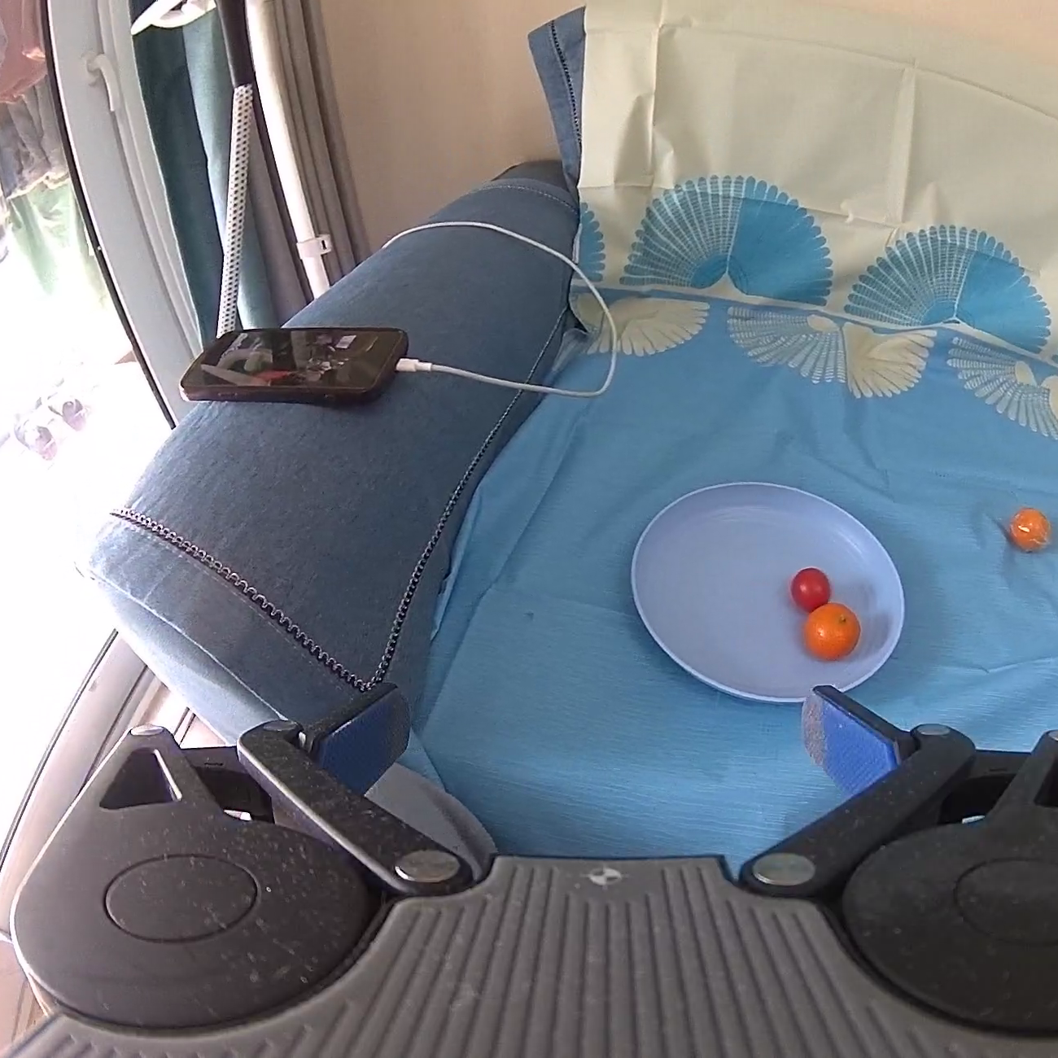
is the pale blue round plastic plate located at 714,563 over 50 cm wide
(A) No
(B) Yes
A
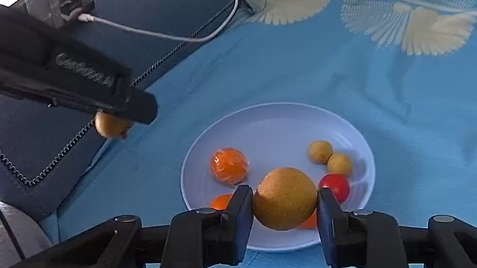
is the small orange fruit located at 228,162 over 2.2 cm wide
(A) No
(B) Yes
B
